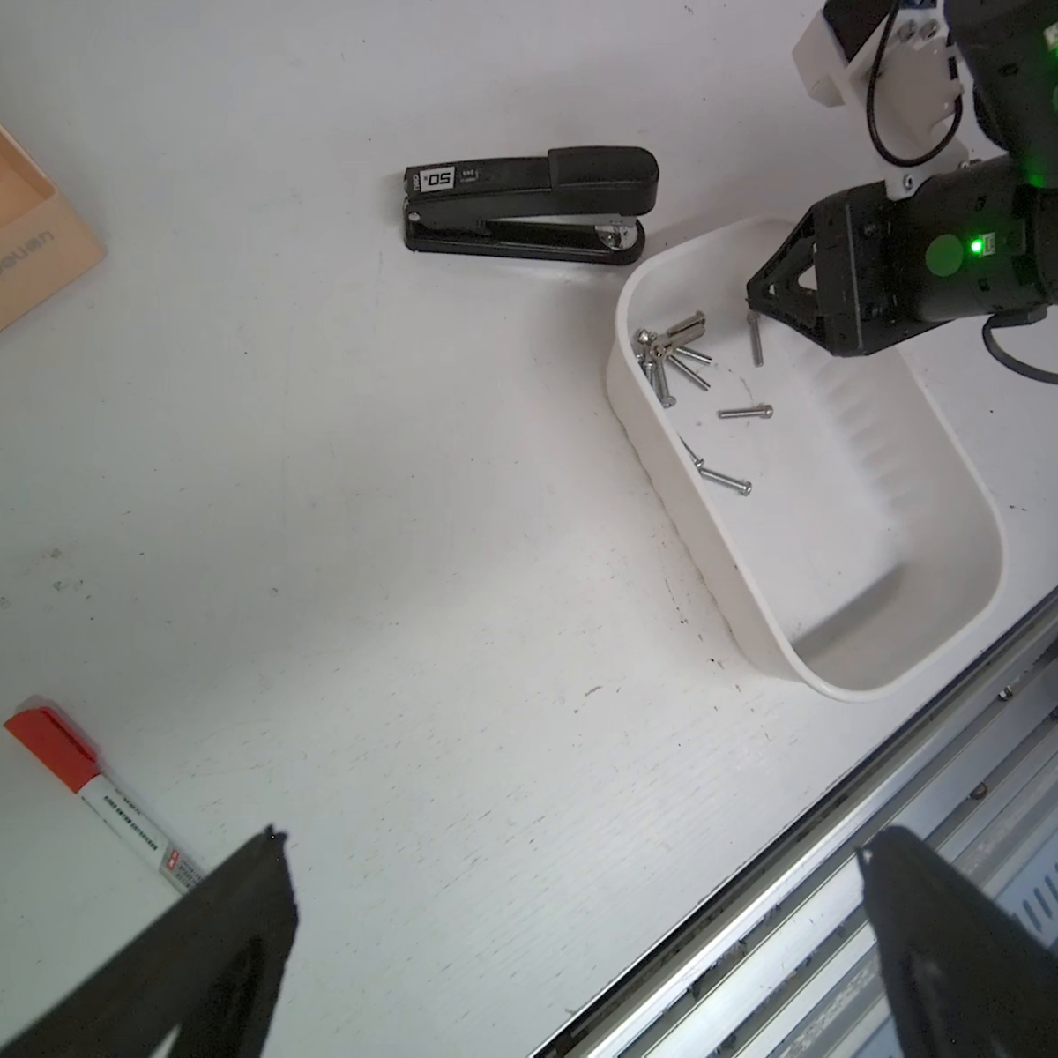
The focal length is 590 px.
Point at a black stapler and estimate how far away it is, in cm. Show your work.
Pixel: (556, 207)
Edges: (405, 197), (651, 207)
Size in pixels = sqrt((651 - 405)^2 + (207 - 197)^2) = 246 px
Real size ≈ 14.3 cm
Distance = focal length * real size / size in pixels = 590 * 14.3 / 246 = 34.3 cm
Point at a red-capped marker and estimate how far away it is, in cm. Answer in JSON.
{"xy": [40, 729], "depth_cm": 26.0}
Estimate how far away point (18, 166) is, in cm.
29.0
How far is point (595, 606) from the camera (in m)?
0.34
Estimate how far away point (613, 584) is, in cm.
34.1
